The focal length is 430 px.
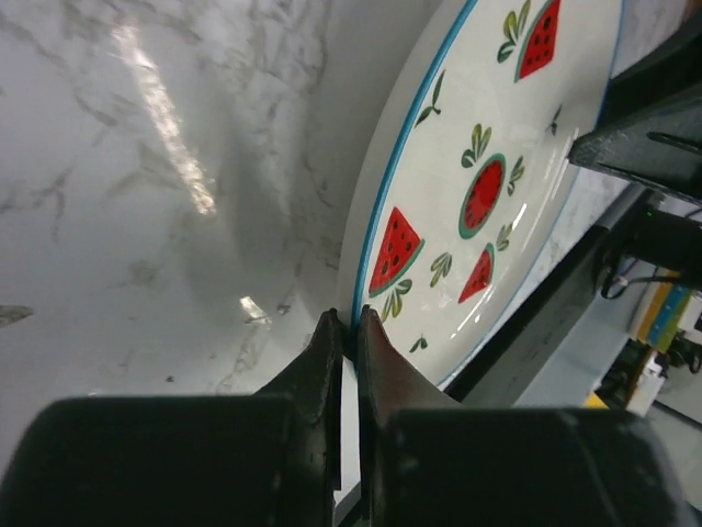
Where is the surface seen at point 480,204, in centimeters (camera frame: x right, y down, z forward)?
(6.1, -3.0, 21.1)

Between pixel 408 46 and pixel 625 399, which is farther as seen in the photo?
pixel 625 399

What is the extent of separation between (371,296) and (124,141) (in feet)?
0.31

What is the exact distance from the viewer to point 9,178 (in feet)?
0.29

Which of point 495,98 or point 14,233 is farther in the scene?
point 495,98

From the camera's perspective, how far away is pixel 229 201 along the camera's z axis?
0.413 ft

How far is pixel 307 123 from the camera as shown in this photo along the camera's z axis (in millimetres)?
134

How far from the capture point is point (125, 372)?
4.86 inches

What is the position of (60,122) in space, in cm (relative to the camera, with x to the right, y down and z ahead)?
(-6.3, -3.0, 9.0)

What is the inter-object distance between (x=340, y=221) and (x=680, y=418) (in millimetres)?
4549

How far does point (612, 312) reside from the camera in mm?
685

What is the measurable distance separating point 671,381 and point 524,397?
168.03 inches

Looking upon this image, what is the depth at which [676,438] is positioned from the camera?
3.48 metres

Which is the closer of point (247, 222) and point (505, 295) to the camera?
point (247, 222)

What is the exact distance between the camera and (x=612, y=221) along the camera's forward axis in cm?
44.6

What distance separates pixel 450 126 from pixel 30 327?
0.15 m

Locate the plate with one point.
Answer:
(483, 143)

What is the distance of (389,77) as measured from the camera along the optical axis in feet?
0.50
